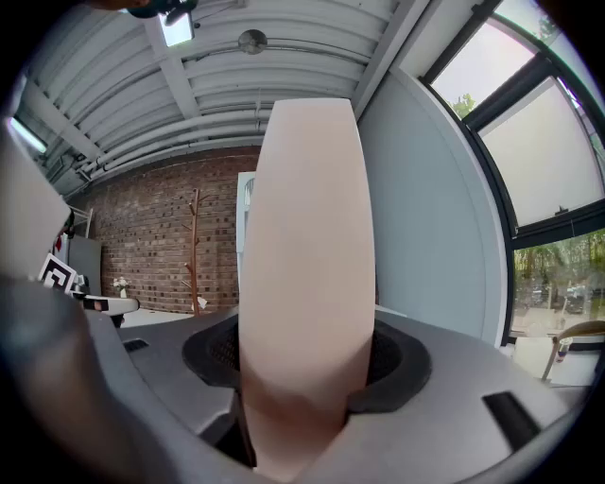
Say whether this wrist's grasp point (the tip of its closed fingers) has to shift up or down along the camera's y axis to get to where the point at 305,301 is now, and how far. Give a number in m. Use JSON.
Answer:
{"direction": "up", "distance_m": 0.025}

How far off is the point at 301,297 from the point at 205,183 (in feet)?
5.70

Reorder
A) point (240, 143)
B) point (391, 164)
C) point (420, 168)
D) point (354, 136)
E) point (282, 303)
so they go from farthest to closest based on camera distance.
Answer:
point (240, 143)
point (391, 164)
point (420, 168)
point (354, 136)
point (282, 303)

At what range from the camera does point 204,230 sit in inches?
48.04

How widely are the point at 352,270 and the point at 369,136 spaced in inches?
70.55

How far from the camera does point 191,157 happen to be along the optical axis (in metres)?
1.32

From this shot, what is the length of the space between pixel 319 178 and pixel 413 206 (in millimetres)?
1215

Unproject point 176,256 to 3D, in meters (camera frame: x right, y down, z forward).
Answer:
(-1.249, 0.177, 1.118)

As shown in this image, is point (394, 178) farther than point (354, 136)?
Yes

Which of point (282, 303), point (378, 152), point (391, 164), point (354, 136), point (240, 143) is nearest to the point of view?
point (282, 303)

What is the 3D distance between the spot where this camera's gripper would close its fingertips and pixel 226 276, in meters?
1.32

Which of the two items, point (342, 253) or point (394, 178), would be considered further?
point (394, 178)

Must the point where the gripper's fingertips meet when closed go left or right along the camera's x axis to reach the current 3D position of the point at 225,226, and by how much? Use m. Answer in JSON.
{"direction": "left", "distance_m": 0.746}

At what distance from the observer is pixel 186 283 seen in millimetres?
1092

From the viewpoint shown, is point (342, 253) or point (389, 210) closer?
point (342, 253)

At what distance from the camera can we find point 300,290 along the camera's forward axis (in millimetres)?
62

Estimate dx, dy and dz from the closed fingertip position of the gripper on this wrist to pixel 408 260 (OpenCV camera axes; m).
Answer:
(0.870, 0.127, 0.910)

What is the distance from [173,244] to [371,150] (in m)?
2.25

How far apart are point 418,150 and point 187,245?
2.13 meters

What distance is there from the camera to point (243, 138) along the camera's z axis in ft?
4.30

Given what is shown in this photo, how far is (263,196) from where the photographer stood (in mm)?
75

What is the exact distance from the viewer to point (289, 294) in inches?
2.42

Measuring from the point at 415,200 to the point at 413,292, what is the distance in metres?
0.73

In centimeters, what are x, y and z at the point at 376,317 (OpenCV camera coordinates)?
(3.9, 4.2, 6.6)

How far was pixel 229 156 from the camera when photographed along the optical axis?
1404 mm

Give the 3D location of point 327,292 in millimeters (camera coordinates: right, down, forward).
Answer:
(11, 24, 62)

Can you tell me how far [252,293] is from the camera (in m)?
0.06
